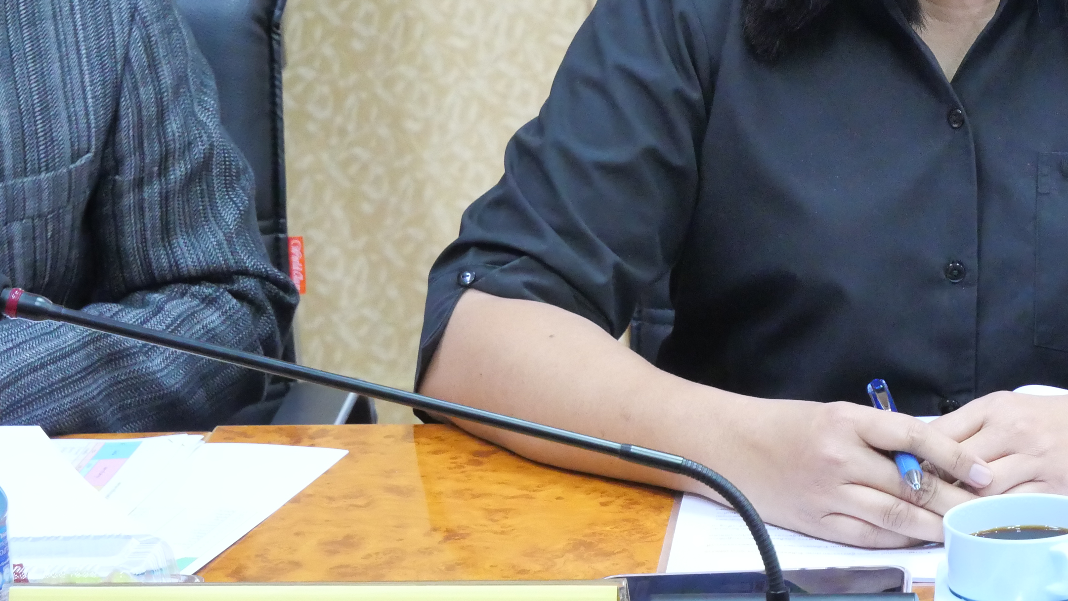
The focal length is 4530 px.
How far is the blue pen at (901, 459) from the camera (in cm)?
245.1
